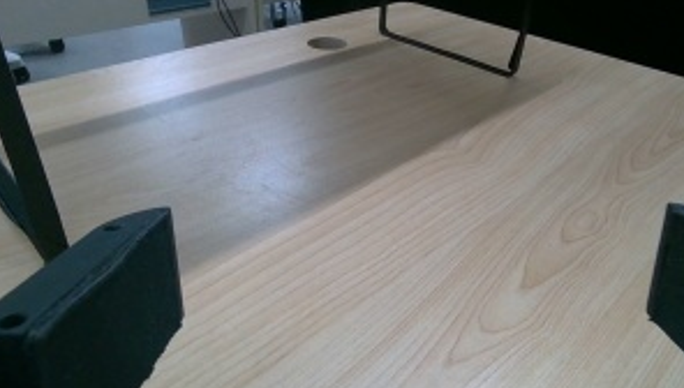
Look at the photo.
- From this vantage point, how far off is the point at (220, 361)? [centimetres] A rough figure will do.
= 26
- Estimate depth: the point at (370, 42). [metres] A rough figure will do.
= 0.71
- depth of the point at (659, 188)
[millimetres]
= 414
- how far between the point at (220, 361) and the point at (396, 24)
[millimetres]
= 654
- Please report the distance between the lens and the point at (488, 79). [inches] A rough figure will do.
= 24
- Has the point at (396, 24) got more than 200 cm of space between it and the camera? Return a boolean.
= False
